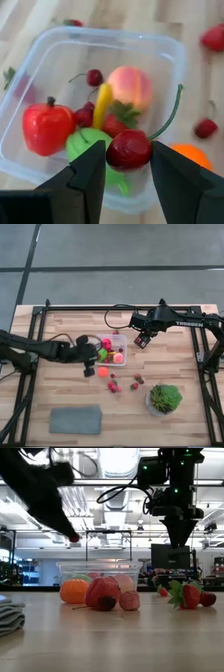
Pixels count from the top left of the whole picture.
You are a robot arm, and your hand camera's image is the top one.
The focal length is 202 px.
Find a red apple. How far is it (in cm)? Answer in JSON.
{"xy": [43, 127], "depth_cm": 20.4}
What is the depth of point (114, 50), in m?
0.300
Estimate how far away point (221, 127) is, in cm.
23.0
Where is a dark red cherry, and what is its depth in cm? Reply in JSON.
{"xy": [126, 148], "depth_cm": 10.0}
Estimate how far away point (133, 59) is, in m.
0.287
